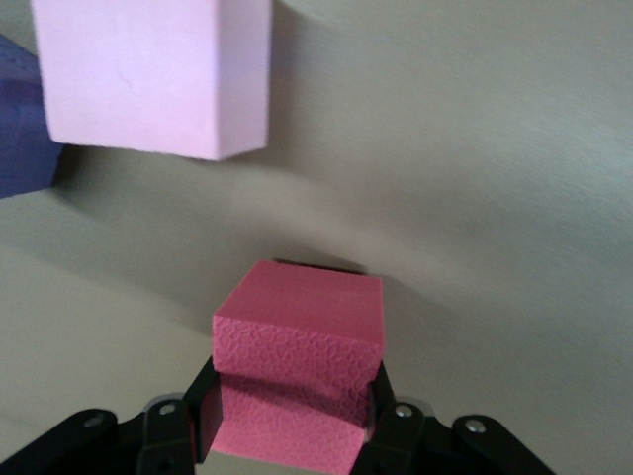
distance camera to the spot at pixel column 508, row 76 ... 156 mm
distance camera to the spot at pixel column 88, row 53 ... 118 mm
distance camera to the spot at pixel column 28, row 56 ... 174 mm
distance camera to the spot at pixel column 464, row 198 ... 175 mm
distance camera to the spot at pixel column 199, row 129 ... 121 mm
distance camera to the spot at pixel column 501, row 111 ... 161 mm
